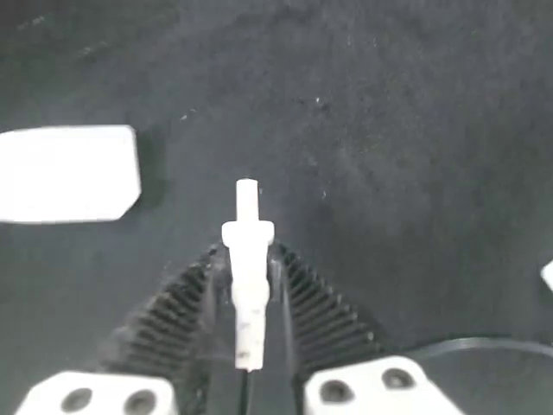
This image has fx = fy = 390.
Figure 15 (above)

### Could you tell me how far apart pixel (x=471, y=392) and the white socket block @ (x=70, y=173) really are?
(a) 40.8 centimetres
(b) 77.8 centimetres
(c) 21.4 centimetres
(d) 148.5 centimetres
(c)

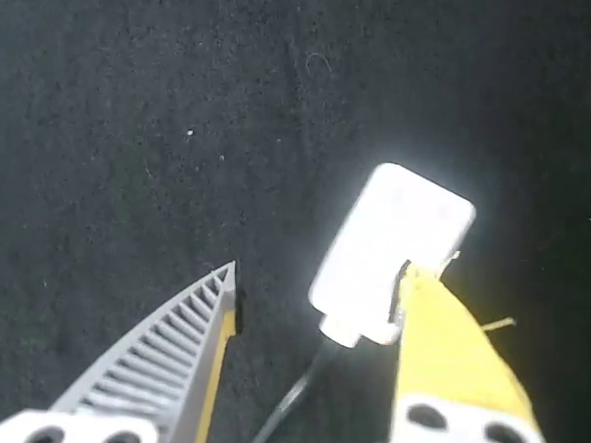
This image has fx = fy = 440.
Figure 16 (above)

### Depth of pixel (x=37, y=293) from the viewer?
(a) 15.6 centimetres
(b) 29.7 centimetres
(a)

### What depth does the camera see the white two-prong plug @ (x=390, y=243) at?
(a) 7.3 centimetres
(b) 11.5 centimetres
(b)

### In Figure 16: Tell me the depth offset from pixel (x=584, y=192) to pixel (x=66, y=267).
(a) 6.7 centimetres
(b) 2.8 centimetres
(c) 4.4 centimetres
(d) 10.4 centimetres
(b)

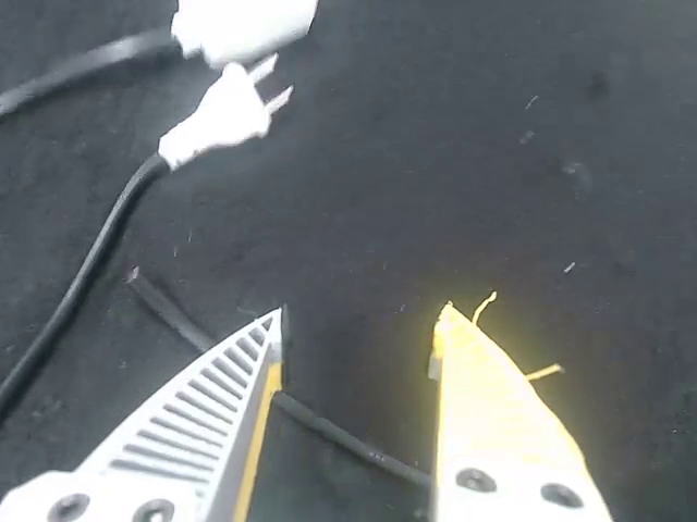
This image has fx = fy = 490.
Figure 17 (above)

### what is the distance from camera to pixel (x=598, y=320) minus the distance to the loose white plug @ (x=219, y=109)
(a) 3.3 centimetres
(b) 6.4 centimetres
(a)

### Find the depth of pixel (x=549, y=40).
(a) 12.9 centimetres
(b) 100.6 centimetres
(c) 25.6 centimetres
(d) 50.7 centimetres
(c)

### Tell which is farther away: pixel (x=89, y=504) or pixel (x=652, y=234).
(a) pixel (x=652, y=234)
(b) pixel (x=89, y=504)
(a)

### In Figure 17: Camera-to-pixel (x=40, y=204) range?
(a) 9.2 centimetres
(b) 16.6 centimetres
(b)

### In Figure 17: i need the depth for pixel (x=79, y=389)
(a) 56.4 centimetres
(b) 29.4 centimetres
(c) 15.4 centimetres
(c)

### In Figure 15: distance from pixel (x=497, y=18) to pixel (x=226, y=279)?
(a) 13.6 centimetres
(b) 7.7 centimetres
(a)

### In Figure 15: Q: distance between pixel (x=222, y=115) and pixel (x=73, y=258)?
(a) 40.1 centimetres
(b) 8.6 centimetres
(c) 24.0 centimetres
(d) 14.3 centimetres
(b)

